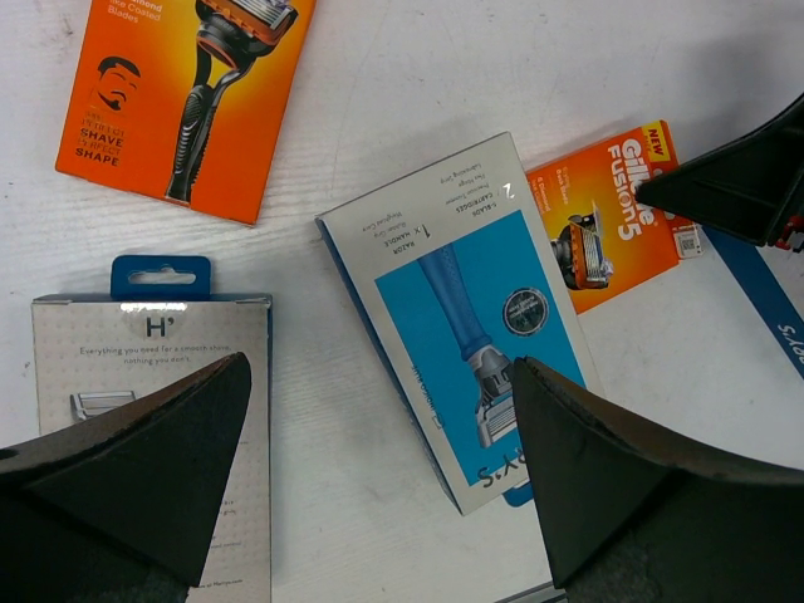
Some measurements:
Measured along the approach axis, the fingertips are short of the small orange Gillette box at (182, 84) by 16.5 cm.
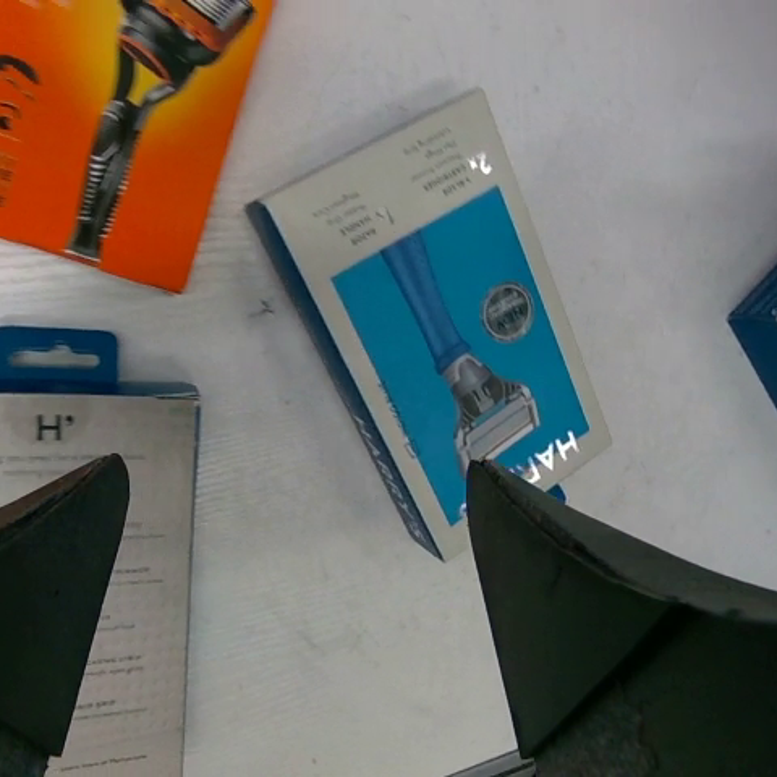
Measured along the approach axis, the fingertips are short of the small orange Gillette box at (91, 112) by 15.0 cm.
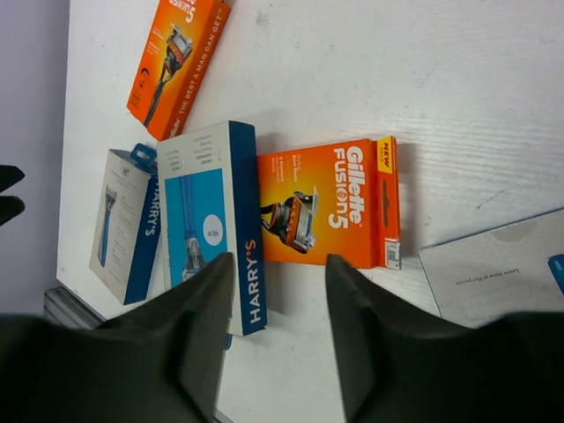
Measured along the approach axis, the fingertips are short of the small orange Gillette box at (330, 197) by 10.8 cm.
